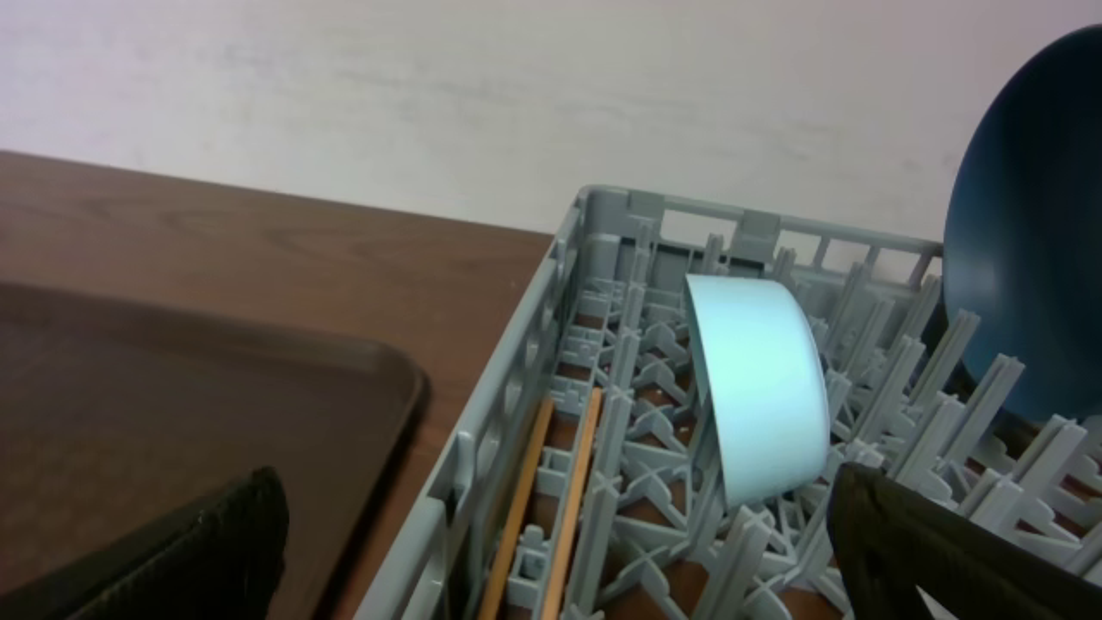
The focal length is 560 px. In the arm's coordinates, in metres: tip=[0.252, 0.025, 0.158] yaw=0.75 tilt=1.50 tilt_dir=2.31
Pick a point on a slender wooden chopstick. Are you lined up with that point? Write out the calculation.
Slender wooden chopstick: pixel (503, 560)
Spot straight below the gripper: below the image
Error right in the image: about -0.008 m
Error up in the image: about 0.097 m
Image right, in the arm's axes = (cos(yaw), sin(yaw)) = (cos(0.75), sin(0.75)) = (0.732, 0.682)
Image up, in the arm's axes = (-sin(yaw), cos(yaw)) = (-0.682, 0.732)
Move = error right * image right + error up * image up = -0.008 * (0.732, 0.682) + 0.097 * (-0.682, 0.732) = (-0.072, 0.066) m
Target = tip + move = (0.252, 0.025) + (-0.072, 0.066) = (0.180, 0.091) m
Distance to move = sqrt((-0.072)^2 + 0.066^2) = 0.098 m
Lined up (within 0.02 m)? 0.098 >= 0.02, so no
